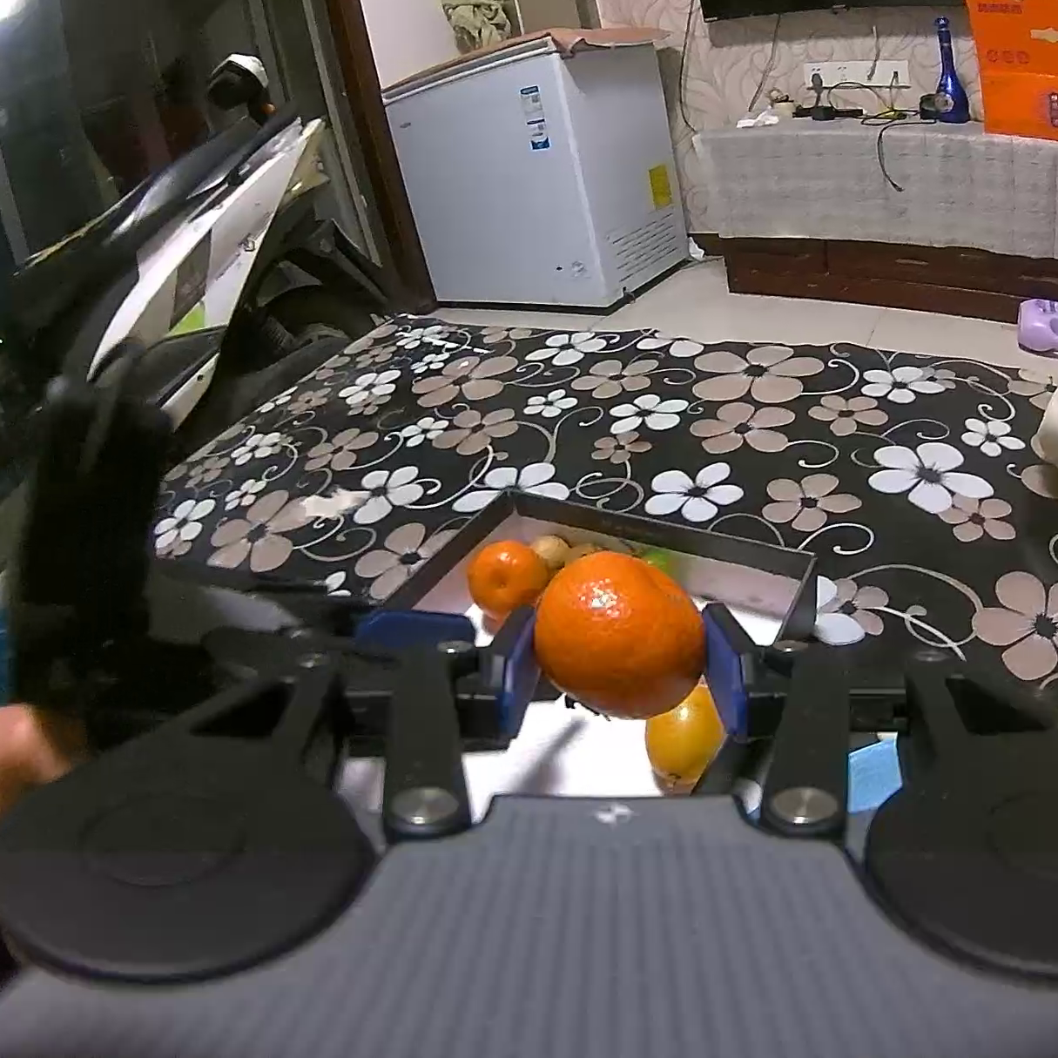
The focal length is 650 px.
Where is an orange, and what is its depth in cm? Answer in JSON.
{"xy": [617, 631], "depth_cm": 12.1}
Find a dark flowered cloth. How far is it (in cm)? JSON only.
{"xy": [903, 470], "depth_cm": 35.9}
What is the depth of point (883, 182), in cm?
144.7
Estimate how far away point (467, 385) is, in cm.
58.1
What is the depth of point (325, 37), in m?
1.801
